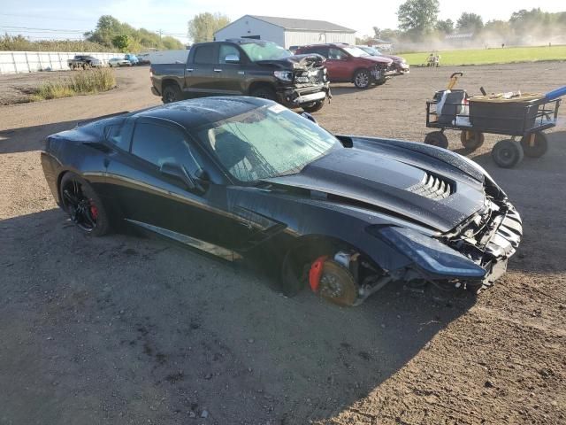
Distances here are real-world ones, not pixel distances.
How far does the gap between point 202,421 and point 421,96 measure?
13.8 meters

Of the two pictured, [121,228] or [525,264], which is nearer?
[525,264]

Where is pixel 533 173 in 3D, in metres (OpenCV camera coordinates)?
(3.55, -0.56, 6.13)

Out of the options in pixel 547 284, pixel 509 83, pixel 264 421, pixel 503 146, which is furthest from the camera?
pixel 509 83

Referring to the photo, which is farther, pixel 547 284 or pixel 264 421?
pixel 547 284

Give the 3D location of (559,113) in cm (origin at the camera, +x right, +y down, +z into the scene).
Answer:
(642, -229, 1005)

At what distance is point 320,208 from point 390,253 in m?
0.58

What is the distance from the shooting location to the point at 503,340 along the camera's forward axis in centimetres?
281

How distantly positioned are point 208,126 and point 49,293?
200cm

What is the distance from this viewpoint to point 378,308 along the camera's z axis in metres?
3.22

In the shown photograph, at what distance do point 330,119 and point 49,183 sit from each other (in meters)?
7.57

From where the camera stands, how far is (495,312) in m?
3.08

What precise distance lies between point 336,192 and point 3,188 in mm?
5980

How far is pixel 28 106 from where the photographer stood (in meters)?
16.6

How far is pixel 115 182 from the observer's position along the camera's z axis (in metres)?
4.25

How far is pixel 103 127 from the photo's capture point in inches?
181

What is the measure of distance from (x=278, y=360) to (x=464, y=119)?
556 centimetres

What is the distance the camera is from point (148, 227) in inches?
163

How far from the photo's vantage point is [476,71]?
22078 mm

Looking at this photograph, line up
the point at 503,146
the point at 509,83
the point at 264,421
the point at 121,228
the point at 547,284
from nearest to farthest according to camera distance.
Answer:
the point at 264,421 < the point at 547,284 < the point at 121,228 < the point at 503,146 < the point at 509,83

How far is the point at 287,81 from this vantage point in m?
10.7

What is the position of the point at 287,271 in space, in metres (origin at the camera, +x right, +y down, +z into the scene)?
(0.04, 0.44, 3.20)

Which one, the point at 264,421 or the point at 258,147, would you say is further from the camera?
the point at 258,147
